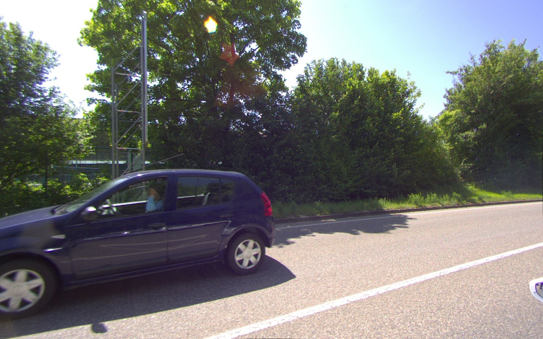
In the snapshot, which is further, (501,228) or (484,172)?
(484,172)

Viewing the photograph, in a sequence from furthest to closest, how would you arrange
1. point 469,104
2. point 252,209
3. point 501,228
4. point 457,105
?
point 457,105
point 469,104
point 501,228
point 252,209

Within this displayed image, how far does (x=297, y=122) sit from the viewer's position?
13.2m

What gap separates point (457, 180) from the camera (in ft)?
63.7

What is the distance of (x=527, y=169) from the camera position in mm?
22317

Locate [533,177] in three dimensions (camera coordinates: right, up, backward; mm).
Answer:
(21483, -484, -22977)

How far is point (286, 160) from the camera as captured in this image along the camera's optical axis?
1268 centimetres

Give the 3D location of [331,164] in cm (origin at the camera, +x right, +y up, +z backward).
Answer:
(274, 33, -1326)

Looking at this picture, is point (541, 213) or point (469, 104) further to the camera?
point (469, 104)

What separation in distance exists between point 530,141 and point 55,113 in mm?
31641

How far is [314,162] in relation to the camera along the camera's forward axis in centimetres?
1316

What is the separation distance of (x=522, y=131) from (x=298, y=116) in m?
19.7

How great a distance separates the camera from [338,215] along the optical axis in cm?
873

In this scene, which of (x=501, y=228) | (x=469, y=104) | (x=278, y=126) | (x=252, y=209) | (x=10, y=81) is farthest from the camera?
(x=469, y=104)

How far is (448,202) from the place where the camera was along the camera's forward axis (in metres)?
12.1

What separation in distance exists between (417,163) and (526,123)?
981cm

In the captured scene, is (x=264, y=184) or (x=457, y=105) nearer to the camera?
(x=264, y=184)

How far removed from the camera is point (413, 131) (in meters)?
15.6

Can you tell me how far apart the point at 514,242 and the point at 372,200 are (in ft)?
17.6

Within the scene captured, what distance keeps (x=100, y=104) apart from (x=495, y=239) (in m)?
13.7

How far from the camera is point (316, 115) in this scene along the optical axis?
14402mm

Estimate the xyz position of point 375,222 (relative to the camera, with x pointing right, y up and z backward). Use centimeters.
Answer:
(276, -134, -756)

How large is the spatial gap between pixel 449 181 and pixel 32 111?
872 inches
